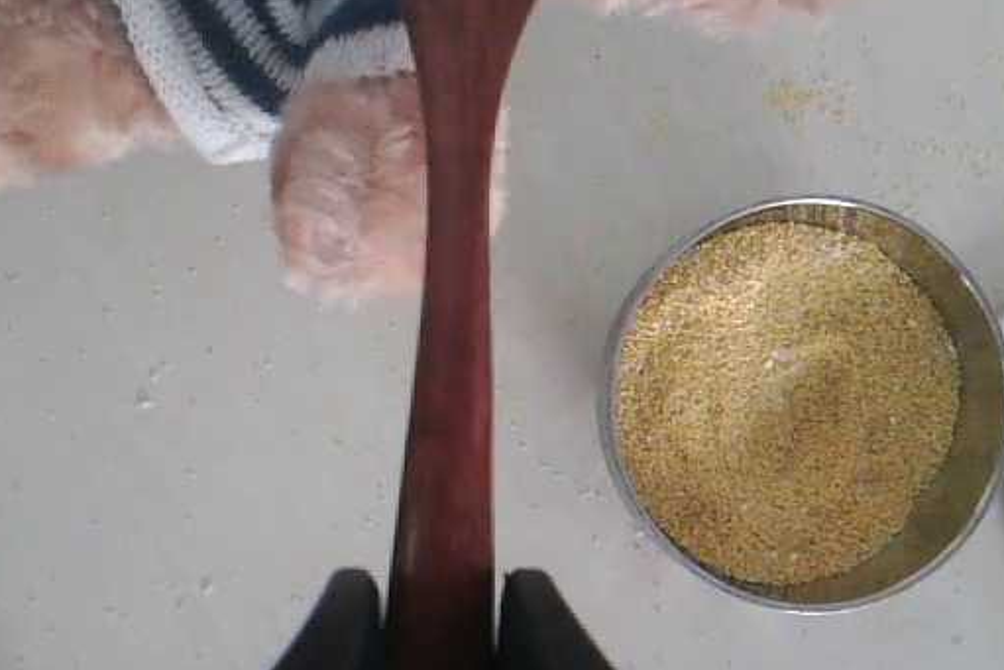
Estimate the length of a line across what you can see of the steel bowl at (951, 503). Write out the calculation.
Physical size ~ 13.6 cm
Edge pixels: (699, 233), (919, 579)
Apparent size = sqrt((919 - 699)**2 + (579 - 233)**2) = 410 px
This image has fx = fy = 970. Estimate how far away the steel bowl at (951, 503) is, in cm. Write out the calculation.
Distance from the camera = focal length * physical size / apparent size = 970 * 13.6 / 410 = 32.2 cm
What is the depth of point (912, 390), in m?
0.348
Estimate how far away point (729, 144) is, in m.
0.387
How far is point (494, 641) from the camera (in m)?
0.108
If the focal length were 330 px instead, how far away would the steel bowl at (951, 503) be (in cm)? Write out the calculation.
Distance from the camera = focal length * physical size / apparent size = 330 * 13.6 / 410 = 10.9 cm
